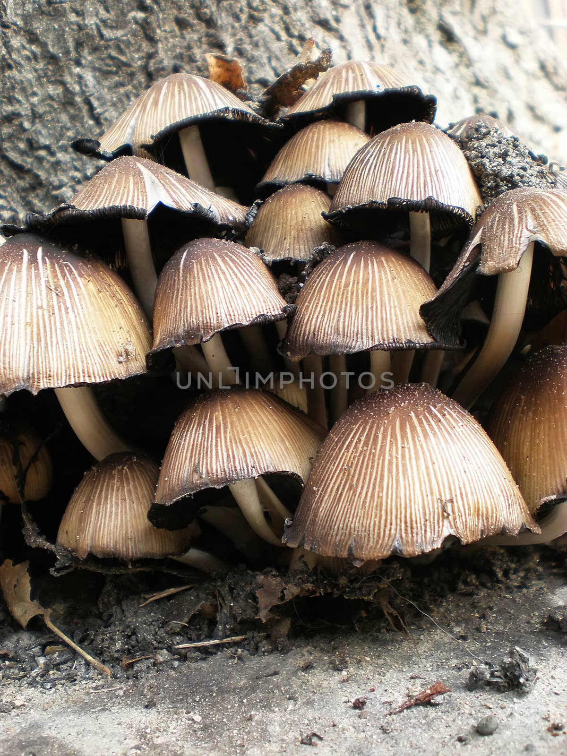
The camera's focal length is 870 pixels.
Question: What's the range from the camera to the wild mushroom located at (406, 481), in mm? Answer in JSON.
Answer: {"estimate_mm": 124}

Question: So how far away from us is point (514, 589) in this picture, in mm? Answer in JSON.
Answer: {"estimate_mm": 148}

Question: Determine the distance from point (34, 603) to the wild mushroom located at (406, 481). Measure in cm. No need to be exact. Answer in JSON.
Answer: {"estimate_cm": 8}

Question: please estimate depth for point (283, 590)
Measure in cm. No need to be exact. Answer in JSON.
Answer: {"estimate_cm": 14}

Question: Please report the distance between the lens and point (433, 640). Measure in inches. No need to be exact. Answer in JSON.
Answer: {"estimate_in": 5}

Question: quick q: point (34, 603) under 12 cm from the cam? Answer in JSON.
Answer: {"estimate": false}

